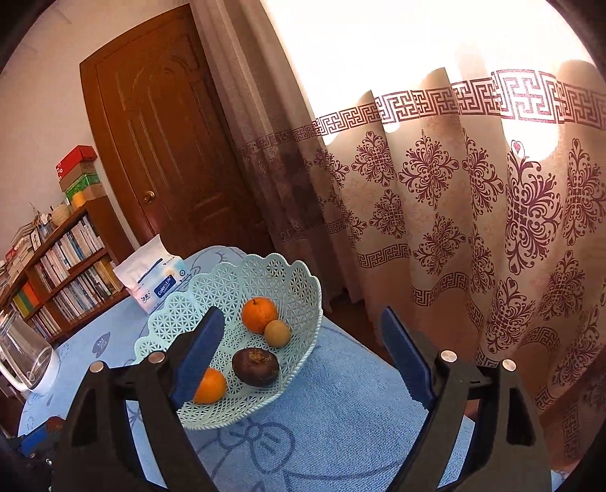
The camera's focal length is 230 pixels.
nearest to cam (point (230,318)|point (227,216)): Point (230,318).
nearest to cam (point (179,343)|point (274,303)): Point (179,343).
nearest to cam (point (428,287)|point (468,106)): Point (468,106).
point (148,300) distance to camera: 35.6 centimetres.
